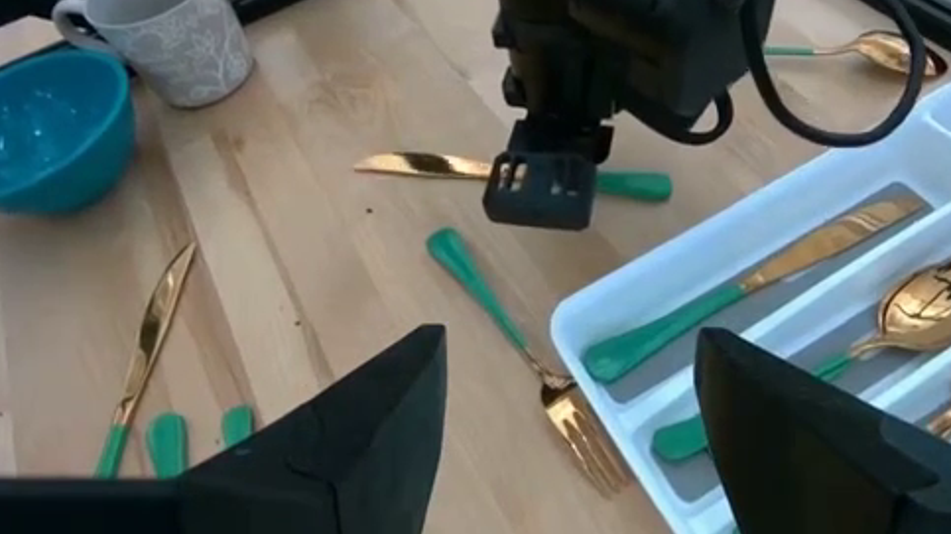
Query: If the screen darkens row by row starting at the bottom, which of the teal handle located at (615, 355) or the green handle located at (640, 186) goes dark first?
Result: The teal handle
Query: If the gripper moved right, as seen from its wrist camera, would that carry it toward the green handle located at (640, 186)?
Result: Yes
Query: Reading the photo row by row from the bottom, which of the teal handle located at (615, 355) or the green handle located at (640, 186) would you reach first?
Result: The teal handle
